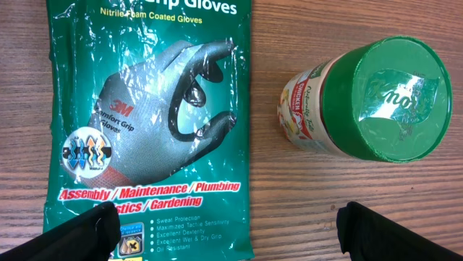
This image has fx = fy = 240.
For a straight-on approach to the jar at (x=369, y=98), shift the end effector sixty-nine millimetres right and thirty-six millimetres up.
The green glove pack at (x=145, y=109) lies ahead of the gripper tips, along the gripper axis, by seventy-five millimetres.
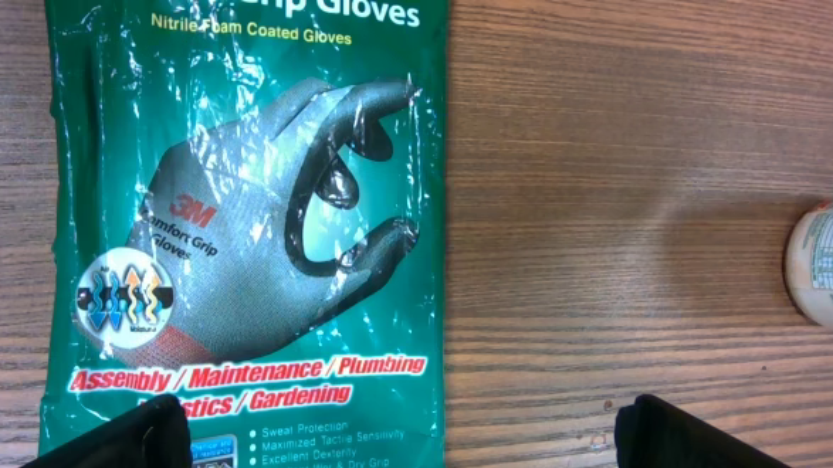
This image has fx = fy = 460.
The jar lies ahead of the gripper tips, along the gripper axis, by one hundred sixteen millimetres.
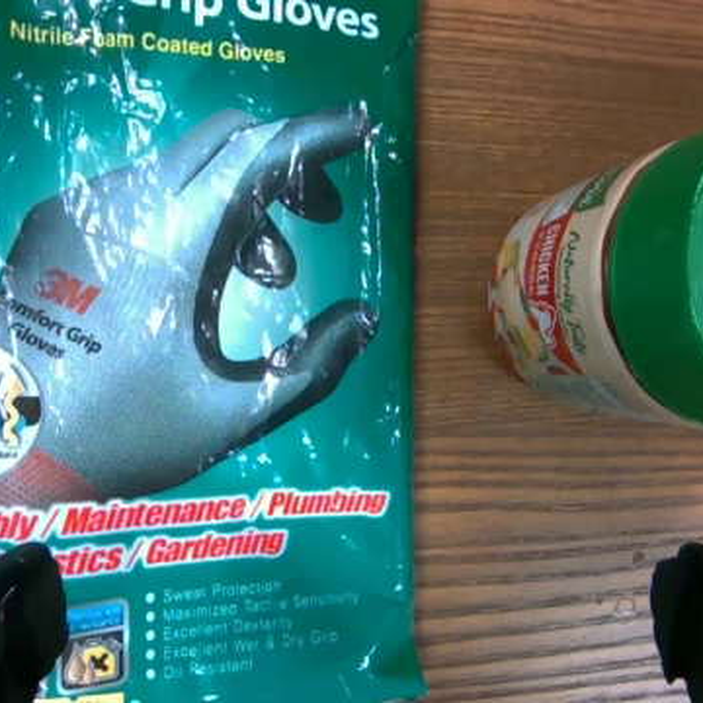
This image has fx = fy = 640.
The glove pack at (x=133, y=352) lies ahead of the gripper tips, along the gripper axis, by sixty-eight millimetres.
